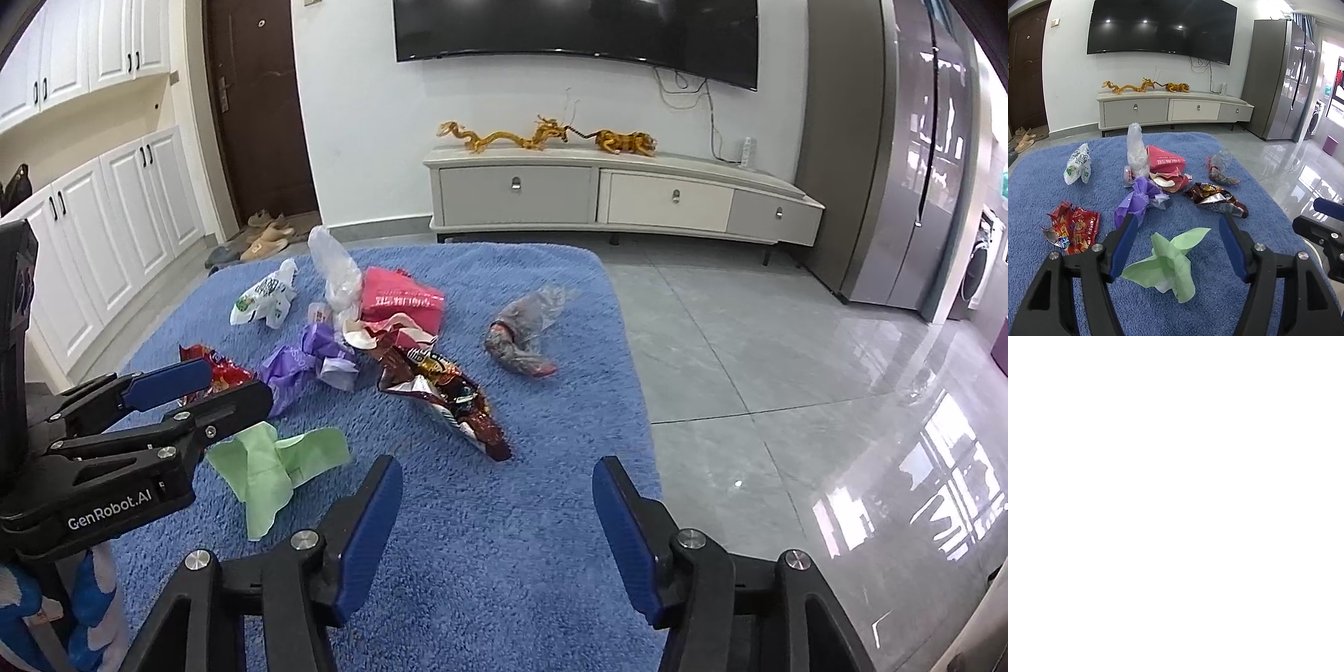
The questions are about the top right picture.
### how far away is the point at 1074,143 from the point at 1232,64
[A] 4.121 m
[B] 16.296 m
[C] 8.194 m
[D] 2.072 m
[D]

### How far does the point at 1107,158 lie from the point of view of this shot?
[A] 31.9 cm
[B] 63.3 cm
[A]

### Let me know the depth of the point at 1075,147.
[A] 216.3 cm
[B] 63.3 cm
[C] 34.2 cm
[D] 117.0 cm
[C]

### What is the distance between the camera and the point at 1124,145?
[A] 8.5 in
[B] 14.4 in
[B]

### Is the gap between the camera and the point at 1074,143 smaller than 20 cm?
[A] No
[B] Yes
[A]

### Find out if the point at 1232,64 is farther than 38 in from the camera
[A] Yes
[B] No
[A]

